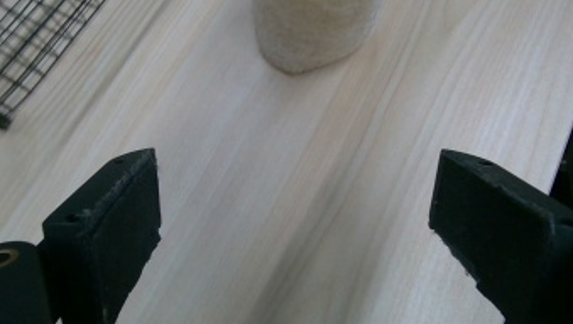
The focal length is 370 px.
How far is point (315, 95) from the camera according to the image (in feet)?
0.620

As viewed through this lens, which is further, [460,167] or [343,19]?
[343,19]

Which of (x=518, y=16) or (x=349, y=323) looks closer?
(x=349, y=323)

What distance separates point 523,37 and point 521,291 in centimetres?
16.6

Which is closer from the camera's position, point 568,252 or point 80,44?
point 568,252

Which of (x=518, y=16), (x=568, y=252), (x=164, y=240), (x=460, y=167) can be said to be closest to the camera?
(x=568, y=252)

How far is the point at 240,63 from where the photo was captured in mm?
196

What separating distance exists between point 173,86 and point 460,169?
152 mm

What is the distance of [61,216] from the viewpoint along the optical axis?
0.065m

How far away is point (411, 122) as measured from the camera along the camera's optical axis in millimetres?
183

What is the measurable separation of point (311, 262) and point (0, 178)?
0.167 meters

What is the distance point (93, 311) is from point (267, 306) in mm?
106

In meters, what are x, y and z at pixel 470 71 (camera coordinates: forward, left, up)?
(0.189, -0.093, 0.046)

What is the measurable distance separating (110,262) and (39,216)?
140 millimetres

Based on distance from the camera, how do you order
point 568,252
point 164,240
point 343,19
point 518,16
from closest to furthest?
point 568,252
point 343,19
point 164,240
point 518,16

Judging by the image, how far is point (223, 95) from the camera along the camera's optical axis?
191 millimetres

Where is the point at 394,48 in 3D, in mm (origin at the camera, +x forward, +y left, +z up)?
(194, -57, 60)

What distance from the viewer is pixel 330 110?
7.34 inches

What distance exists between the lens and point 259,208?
0.175 m

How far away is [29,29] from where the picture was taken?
209 millimetres

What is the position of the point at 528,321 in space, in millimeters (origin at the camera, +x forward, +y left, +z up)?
(73, -45, -30)

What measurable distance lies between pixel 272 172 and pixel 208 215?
3.7cm

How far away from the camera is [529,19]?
0.640ft
